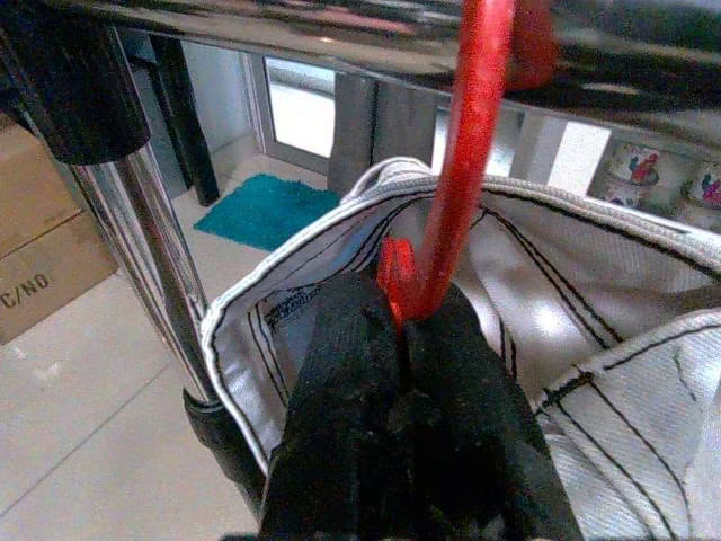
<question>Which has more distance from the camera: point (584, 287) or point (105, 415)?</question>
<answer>Point (105, 415)</answer>
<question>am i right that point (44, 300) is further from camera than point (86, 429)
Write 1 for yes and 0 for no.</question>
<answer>1</answer>
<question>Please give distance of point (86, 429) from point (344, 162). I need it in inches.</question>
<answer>32.4 inches</answer>
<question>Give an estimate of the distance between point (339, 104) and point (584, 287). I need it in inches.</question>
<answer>40.7 inches</answer>
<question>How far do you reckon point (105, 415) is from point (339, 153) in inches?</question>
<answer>31.1 inches</answer>
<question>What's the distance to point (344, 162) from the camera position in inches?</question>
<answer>45.0 inches</answer>
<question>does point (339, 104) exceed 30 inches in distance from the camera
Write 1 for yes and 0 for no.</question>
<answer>1</answer>
